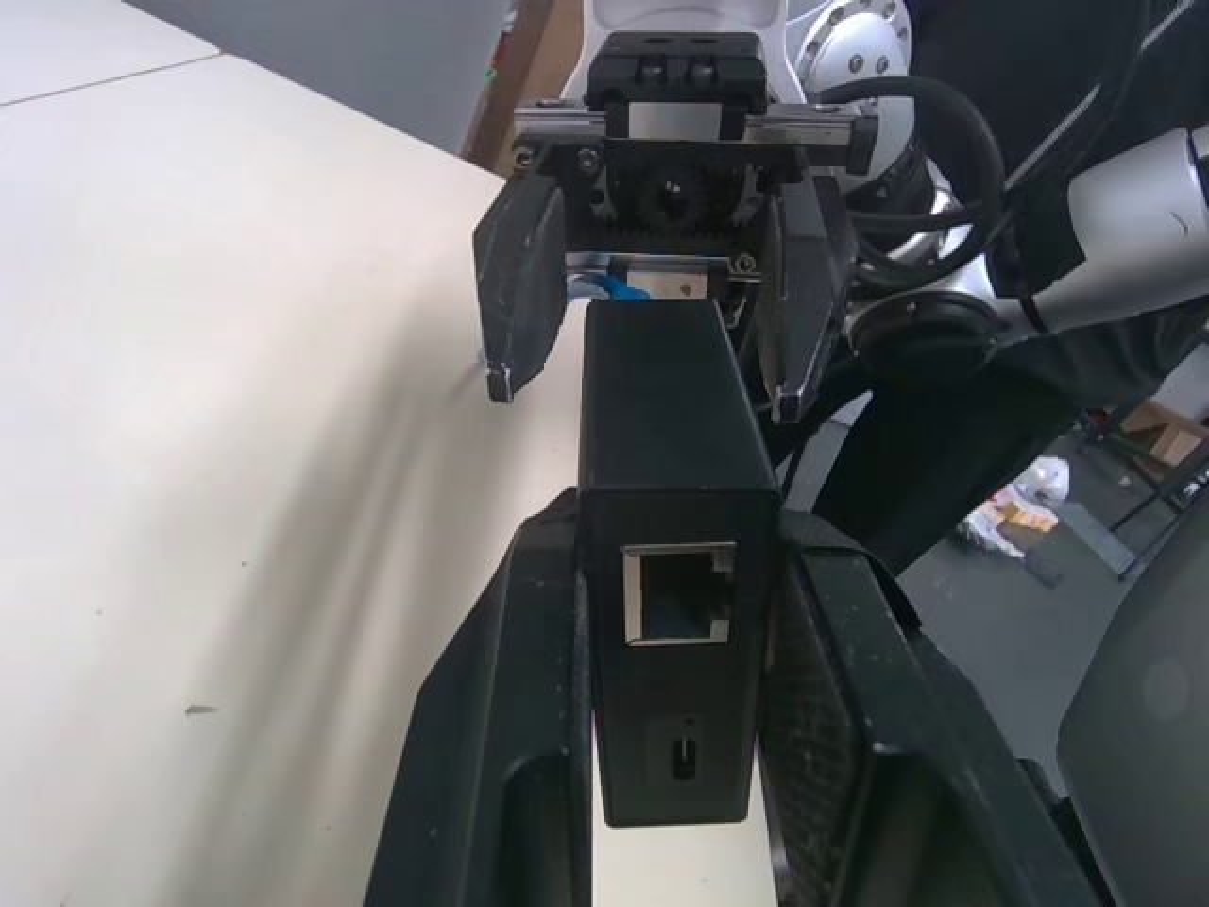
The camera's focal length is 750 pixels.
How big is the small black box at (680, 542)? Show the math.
Real size ≈ 7.3 cm
Endpoints: (680, 301), (680, 822)
Size in the image = 822 - 301 = 521 px
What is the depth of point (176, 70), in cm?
53.0
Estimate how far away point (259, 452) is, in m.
0.265
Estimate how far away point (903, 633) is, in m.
0.065
